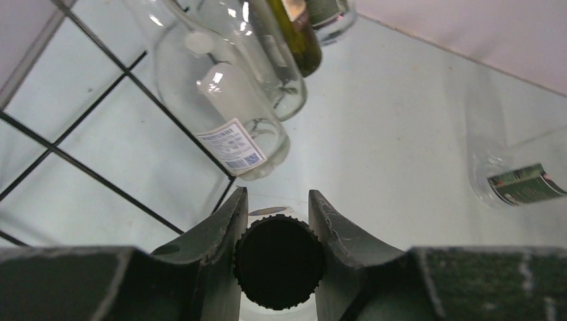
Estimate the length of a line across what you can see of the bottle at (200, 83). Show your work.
Actual span: about 8.5 cm
Edges: (170, 111), (237, 50)
Span in the image = sqrt((237 - 170)^2 + (111 - 50)^2) = 91 px
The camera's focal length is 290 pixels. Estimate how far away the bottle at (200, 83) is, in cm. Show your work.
Depth = focal length * actual span / span in the image = 290 * 8.5 / 91 = 27.1 cm
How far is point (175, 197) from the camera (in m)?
0.35
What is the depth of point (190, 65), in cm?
25.5
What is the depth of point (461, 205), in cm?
46.6
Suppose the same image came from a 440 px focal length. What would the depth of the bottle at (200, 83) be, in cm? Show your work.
Depth = focal length * actual span / span in the image = 440 * 8.5 / 91 = 41.1 cm
